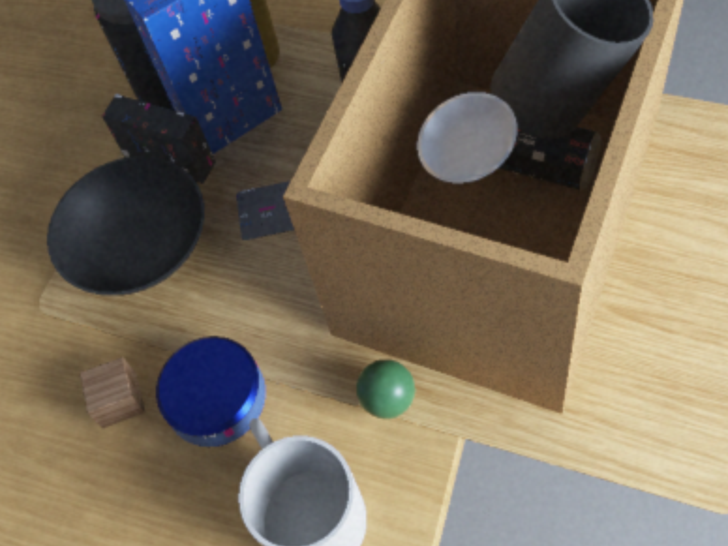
closest between pixel <259, 70> and the ball at <385, 389>: the ball at <385, 389>
closest between the bowl at <126, 226> and the can at <211, 391>: the can
closest between pixel <419, 92> and pixel <291, 19>: pixel <419, 92>
